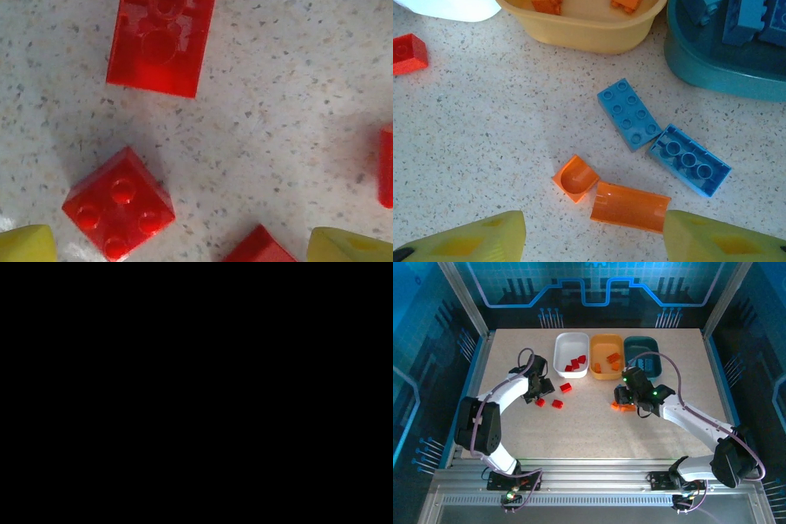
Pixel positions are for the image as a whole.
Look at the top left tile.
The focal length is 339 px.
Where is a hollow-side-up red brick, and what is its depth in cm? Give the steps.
Position in the image: (163, 18)
Opposite edges: (118, 10), (208, 28)
Span in the image = √((208 − 118)² + (28 − 10)²) = 92 px
True span ≈ 3.1 cm
Depth = focal length × true span / span in the image = 339 × 3.1 / 92 = 11.4 cm
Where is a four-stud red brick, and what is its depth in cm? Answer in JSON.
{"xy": [118, 203], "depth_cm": 12.5}
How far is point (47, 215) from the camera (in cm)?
14.4
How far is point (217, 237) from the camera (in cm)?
15.5
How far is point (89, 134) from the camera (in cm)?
14.1
